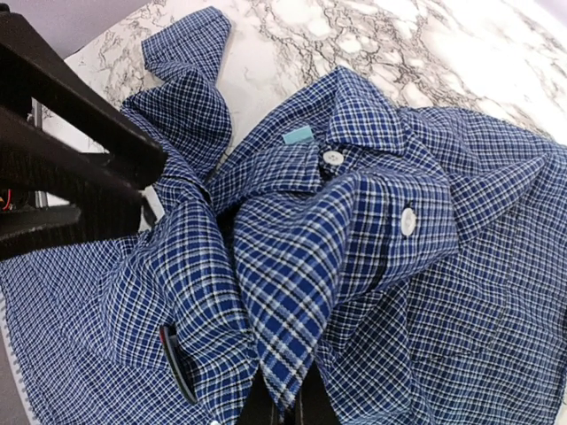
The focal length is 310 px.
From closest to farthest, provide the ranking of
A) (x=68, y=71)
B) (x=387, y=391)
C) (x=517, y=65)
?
(x=68, y=71) → (x=387, y=391) → (x=517, y=65)

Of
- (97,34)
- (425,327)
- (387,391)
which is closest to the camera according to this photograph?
(387,391)

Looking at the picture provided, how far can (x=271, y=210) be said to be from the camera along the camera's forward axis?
0.134m

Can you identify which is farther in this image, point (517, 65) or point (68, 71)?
point (517, 65)

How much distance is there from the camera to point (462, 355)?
0.166m

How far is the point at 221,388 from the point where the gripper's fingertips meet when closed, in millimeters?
26

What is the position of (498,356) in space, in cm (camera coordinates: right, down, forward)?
(15.8, 10.4, 16.0)

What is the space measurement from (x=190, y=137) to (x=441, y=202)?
0.660 ft

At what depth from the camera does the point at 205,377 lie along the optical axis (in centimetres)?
10.5

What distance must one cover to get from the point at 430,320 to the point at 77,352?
0.935 ft

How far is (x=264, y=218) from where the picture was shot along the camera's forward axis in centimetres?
13.0

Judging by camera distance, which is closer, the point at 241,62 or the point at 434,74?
the point at 434,74

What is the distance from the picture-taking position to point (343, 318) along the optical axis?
0.541 feet

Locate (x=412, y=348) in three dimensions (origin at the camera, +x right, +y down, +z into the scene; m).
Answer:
(0.091, 0.092, 0.176)

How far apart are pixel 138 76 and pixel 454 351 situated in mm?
402

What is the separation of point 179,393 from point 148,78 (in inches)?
12.32

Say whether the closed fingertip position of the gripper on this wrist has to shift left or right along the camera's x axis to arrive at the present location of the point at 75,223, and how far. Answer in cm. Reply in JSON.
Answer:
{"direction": "left", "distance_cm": 5.3}

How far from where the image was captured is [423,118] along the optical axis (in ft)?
0.669

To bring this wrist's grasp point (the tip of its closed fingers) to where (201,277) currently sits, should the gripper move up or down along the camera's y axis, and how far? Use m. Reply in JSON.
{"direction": "up", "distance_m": 0.028}

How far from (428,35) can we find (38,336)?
506 millimetres

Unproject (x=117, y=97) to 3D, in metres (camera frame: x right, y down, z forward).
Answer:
(-0.182, -0.129, 0.302)

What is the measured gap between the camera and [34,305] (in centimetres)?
23.2

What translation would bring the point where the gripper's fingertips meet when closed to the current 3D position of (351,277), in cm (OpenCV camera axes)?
(3.1, -2.3, 3.2)

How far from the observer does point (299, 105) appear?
231mm

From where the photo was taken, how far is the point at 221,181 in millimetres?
197

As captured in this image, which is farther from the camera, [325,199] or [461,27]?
[461,27]

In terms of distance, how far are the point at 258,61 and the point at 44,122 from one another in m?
0.303
